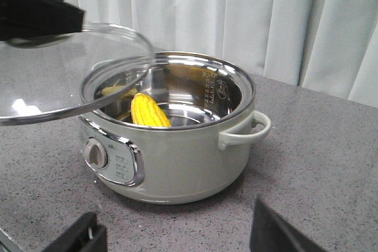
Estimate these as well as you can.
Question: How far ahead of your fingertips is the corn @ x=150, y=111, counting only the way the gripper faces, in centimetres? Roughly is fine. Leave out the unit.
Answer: 35

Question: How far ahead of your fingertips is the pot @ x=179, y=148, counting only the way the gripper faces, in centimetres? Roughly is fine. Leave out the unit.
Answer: 24

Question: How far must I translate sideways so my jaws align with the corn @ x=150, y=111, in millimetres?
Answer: left 35

